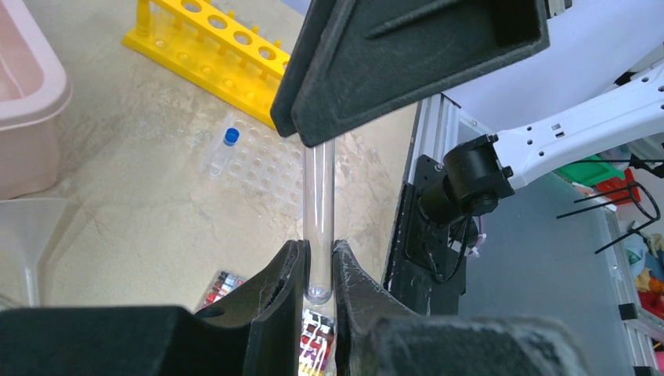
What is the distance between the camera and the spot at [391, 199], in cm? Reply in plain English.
From where the picture was taken, the spot at [391, 199] is about 51.1 cm away.
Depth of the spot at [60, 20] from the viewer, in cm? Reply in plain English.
In camera coordinates, the spot at [60, 20] has a depth of 39.1 cm.
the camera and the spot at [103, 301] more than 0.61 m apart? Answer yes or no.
No
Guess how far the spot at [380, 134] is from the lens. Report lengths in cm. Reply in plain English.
Along the camera's viewing axis, the spot at [380, 134] is 56.5 cm out.
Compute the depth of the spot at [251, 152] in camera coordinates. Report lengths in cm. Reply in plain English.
The z-distance from the camera to the spot at [251, 152] is 43.1 cm.
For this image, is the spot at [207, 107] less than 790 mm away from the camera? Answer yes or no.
Yes
